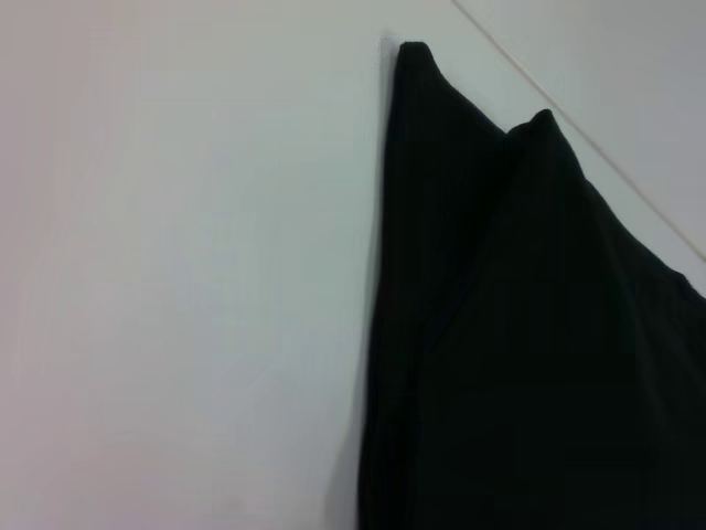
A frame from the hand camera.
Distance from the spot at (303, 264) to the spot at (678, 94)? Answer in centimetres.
46.1

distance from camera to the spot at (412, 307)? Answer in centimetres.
23.4

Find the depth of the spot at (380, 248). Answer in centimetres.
23.7

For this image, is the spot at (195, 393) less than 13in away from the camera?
Yes.

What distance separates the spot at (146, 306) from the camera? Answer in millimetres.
169

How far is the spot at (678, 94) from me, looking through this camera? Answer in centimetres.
54.7

